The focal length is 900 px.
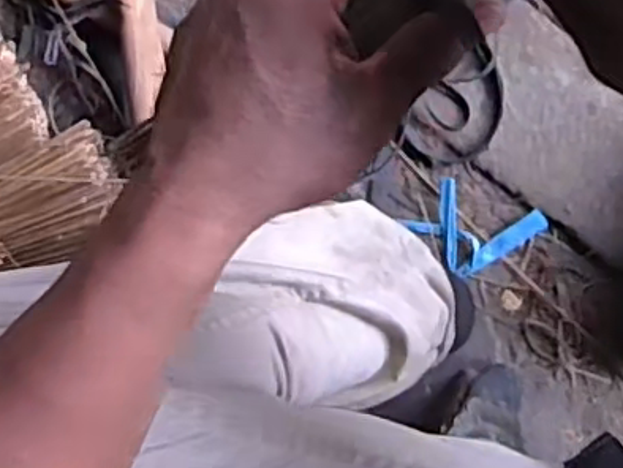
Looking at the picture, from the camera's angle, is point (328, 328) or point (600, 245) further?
point (600, 245)

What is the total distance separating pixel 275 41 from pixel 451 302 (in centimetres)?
36.7

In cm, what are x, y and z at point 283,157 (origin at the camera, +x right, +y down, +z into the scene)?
(-1.0, -2.7, 31.6)

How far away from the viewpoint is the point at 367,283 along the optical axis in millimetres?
614

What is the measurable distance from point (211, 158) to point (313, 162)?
37mm

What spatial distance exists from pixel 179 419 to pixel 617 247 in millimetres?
398

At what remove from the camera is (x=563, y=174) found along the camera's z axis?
27.51 inches

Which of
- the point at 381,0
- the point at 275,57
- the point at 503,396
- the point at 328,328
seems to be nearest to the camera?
the point at 275,57

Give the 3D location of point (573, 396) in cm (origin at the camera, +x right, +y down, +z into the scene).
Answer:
(20.3, 12.5, 72.1)

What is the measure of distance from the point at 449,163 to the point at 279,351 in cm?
24.3

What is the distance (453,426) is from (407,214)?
173 mm

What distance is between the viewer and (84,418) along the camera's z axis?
0.332m

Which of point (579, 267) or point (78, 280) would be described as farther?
point (579, 267)

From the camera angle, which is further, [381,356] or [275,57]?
[381,356]

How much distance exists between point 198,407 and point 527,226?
1.139 feet

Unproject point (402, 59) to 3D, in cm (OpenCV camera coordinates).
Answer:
(3.4, -6.5, 33.4)

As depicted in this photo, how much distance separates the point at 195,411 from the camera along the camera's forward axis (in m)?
0.451

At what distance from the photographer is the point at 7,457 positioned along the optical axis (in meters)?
0.328

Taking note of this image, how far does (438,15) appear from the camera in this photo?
1.100 feet

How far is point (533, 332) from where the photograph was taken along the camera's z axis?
0.720 metres

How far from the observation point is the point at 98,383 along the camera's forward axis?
1.074 ft

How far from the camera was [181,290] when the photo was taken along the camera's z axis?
0.325m

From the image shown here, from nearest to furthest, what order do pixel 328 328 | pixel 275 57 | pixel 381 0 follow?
1. pixel 275 57
2. pixel 381 0
3. pixel 328 328
